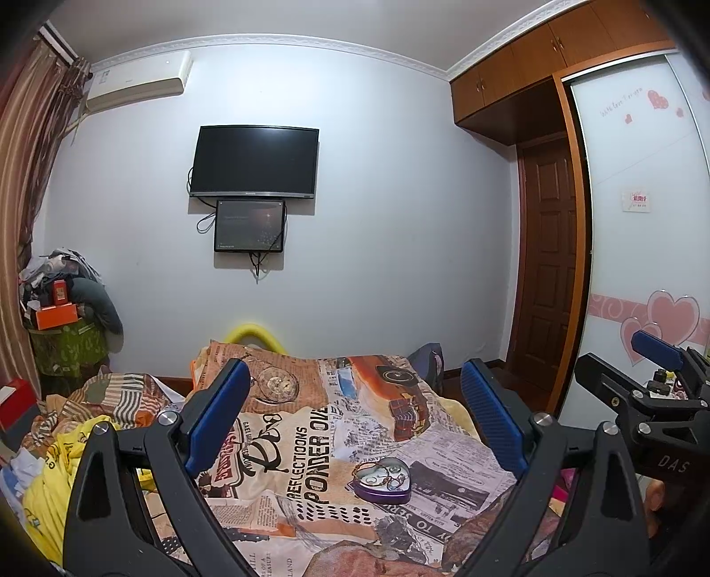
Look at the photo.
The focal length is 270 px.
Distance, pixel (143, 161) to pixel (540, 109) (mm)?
2562 mm or so.

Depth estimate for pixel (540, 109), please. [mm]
Estimated at 1199 mm.

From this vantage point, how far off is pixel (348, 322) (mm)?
I'd estimate 1701 mm.

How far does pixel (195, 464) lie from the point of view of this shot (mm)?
I'd estimate 58 mm.

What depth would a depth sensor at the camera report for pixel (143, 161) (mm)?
1167 mm, roughly.

